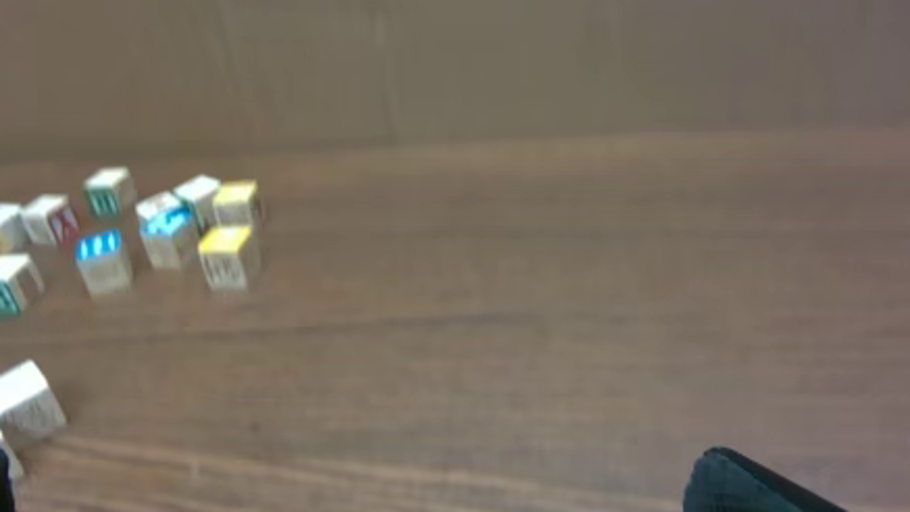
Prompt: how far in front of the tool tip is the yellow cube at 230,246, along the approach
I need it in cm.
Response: 33.5

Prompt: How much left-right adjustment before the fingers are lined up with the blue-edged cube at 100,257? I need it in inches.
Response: 7.4 to the left

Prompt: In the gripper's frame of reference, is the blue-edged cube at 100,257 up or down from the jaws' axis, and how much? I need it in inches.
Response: 5.6 down

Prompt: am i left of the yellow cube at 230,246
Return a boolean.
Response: False

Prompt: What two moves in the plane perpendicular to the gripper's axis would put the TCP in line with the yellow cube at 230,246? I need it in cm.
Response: 9.2 to the left, then 12.5 down

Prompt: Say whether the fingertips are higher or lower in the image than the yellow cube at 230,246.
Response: Lower

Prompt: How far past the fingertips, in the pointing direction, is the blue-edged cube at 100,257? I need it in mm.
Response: 352

